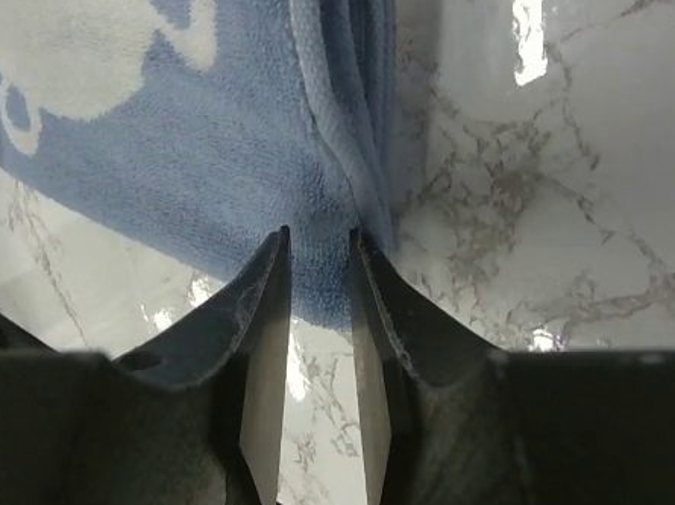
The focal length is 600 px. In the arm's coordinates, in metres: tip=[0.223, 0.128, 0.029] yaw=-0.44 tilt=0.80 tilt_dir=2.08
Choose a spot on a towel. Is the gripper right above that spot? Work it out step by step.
Towel: pixel (158, 35)
Where the gripper would land: (318, 247)
Error right in the picture: about -0.051 m
Error up in the picture: about 0.047 m
Picture right, in the arm's axes = (cos(yaw), sin(yaw)) = (cos(-0.44), sin(-0.44)) = (0.905, -0.426)
Picture up, in the arm's axes = (-sin(yaw), cos(yaw)) = (0.426, 0.905)
Move = error right * picture right + error up * picture up = -0.051 * (0.905, -0.426) + 0.047 * (0.426, 0.905) = (-0.026, 0.064) m
New position = tip + move = (0.223, 0.128) + (-0.026, 0.064) = (0.197, 0.192) m
Distance to move = sqrt((-0.026)^2 + 0.064^2) = 0.069 m
Lined up (within 0.02 m)? 0.069 >= 0.02, so no
